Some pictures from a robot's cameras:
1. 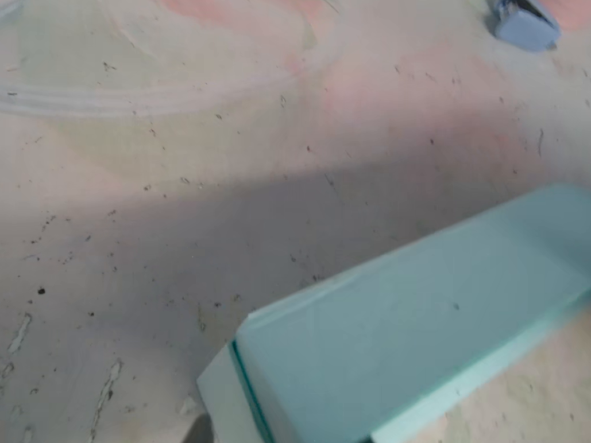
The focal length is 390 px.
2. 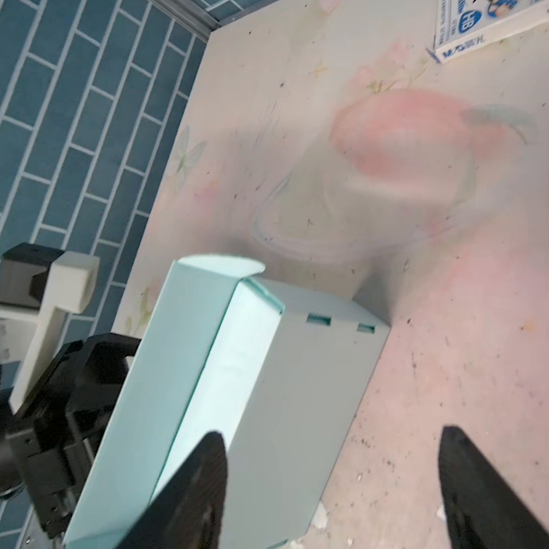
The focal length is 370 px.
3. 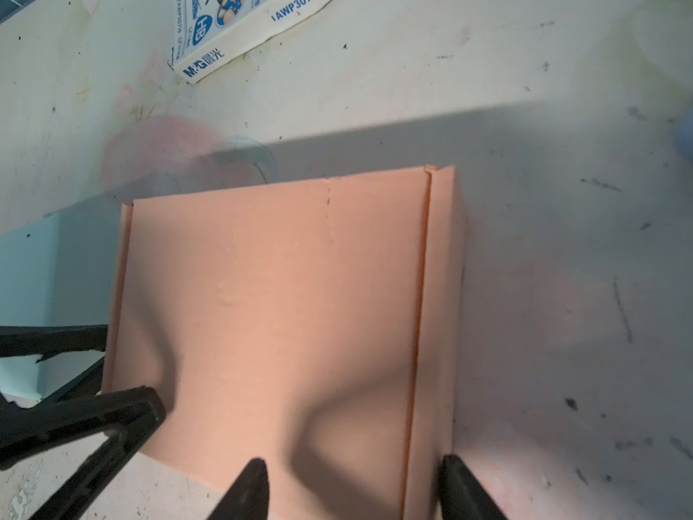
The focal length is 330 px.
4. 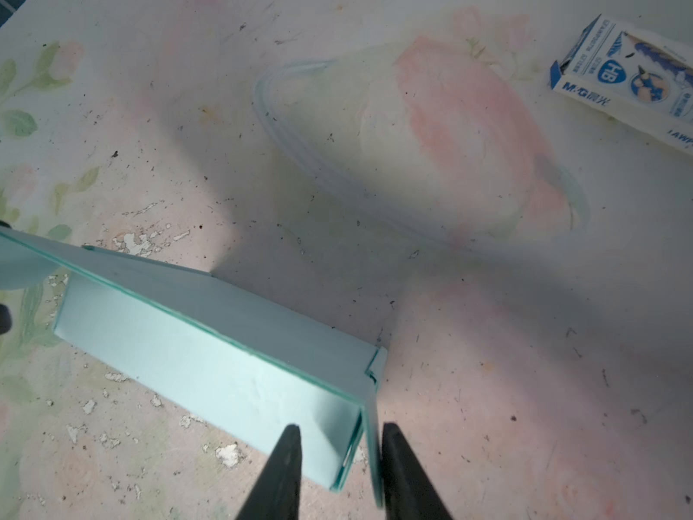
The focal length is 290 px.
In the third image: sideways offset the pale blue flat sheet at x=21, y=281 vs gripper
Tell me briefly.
0.212 m left, roughly.

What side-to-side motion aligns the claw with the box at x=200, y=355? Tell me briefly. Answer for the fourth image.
Should be 0.054 m left.

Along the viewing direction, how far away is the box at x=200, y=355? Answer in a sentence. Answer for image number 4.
It's 0.121 m away.

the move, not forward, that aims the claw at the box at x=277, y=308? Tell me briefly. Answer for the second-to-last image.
0.022 m left and 0.031 m up in the gripper's frame.

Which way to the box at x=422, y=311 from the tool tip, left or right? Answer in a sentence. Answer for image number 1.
The answer is right.

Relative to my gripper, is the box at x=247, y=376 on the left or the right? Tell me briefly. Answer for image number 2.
Left, no doubt.

